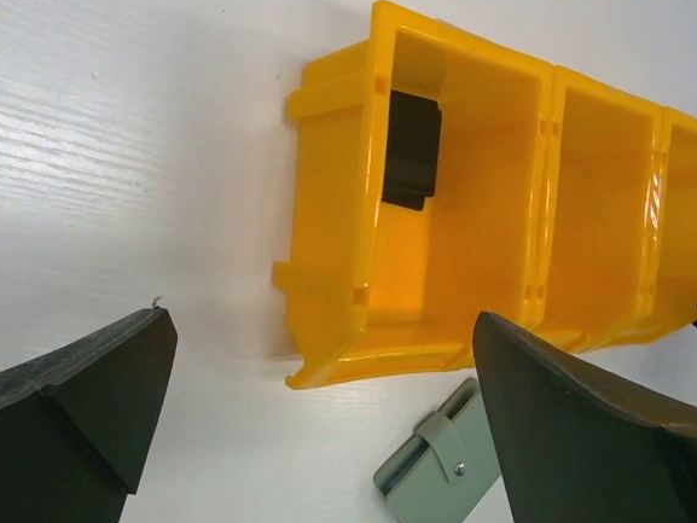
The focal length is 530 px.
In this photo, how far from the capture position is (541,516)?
3.91 inches

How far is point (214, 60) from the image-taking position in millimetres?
255

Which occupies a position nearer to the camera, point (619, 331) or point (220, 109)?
point (220, 109)

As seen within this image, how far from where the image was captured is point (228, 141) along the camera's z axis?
26.3cm

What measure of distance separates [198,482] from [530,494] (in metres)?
0.213

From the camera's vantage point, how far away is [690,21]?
50.8 cm

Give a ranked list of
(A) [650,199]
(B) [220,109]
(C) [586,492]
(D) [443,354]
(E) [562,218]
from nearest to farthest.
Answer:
1. (C) [586,492]
2. (B) [220,109]
3. (D) [443,354]
4. (A) [650,199]
5. (E) [562,218]

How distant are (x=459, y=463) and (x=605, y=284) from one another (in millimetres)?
159

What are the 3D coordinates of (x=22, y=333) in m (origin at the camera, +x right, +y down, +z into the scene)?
(-0.140, 0.031, 0.219)

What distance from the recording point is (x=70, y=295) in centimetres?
22.9

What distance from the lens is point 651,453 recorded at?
0.210 feet

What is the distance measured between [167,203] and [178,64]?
0.066 metres

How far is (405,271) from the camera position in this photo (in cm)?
33.4

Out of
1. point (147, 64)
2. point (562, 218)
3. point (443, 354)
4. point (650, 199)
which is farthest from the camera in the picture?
point (562, 218)

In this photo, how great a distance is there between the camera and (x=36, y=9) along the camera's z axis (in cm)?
21.2

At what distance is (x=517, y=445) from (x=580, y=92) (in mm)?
241

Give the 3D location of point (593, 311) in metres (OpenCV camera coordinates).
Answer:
(0.172, 0.035, 0.370)

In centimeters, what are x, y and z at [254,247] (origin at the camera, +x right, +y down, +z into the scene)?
(-5.0, -0.8, 27.6)

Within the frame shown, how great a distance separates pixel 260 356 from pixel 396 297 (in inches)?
3.81

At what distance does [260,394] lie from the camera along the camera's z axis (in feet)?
0.937

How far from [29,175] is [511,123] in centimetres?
24.0

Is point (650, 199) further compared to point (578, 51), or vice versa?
point (578, 51)

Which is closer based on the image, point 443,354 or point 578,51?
point 443,354
